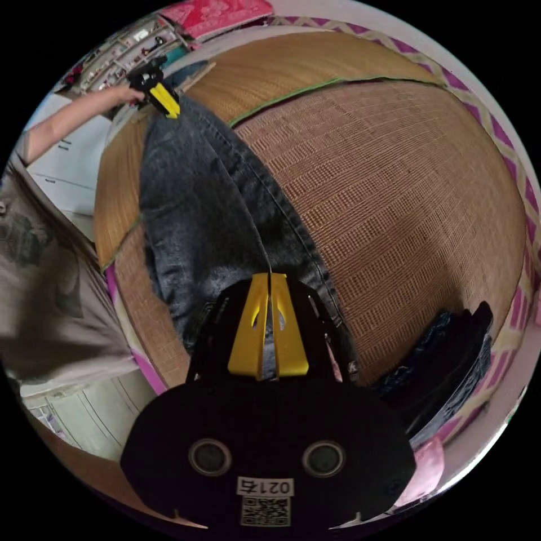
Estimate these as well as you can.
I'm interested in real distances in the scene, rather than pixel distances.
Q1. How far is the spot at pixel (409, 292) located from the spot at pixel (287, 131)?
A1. about 34.9 cm

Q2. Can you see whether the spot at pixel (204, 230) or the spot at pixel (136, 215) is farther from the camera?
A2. the spot at pixel (136, 215)

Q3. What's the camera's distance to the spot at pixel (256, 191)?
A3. about 22.8 cm

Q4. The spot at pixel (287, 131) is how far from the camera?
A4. about 22.7 cm

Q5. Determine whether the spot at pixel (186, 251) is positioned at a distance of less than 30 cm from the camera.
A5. yes

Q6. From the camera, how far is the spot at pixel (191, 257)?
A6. about 24.8 cm

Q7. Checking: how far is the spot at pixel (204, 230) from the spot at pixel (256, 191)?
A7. about 10.3 cm

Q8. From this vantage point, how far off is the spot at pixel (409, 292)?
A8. about 19.2 cm

